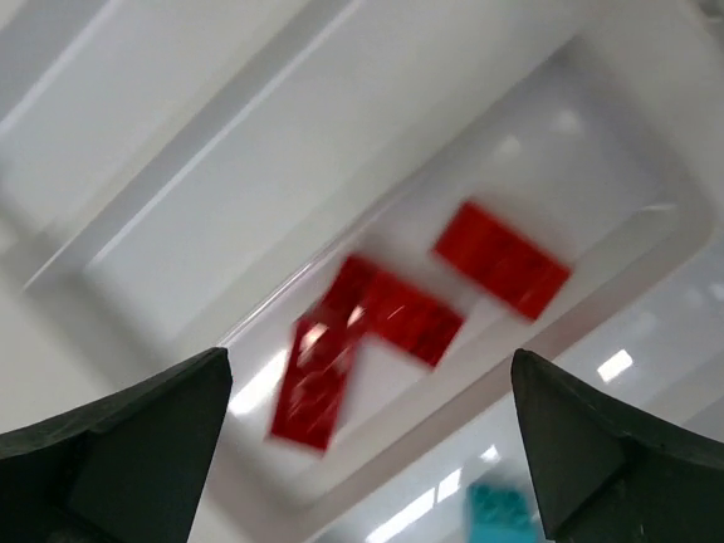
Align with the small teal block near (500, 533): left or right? Going by the photo, right.
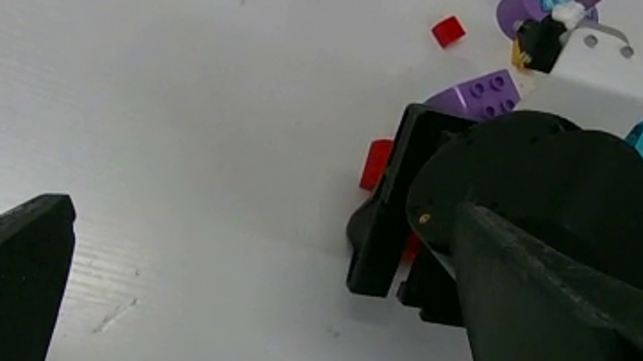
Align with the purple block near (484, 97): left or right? Going by the photo, right.
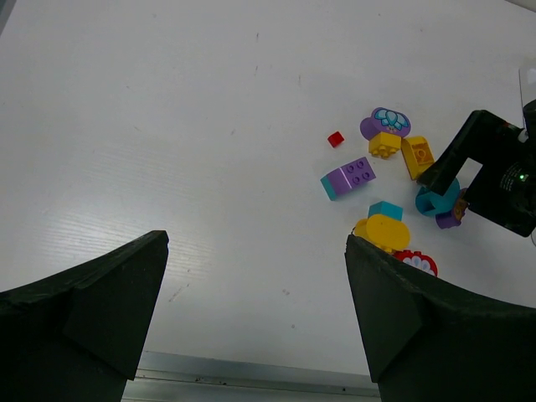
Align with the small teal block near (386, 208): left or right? Going by the photo, right.
